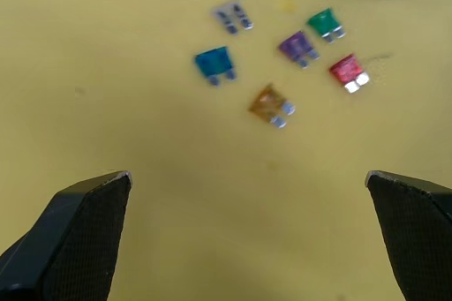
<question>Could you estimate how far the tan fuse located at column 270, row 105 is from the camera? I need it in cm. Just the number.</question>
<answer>18.4</answer>
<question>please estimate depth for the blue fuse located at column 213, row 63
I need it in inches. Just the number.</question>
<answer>7.3</answer>
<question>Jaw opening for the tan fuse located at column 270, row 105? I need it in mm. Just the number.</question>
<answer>18</answer>
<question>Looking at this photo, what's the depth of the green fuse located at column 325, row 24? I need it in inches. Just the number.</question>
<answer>8.2</answer>
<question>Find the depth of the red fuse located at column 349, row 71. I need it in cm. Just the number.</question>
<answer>19.8</answer>
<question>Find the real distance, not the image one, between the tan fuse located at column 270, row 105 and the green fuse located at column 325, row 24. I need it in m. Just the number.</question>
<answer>0.069</answer>
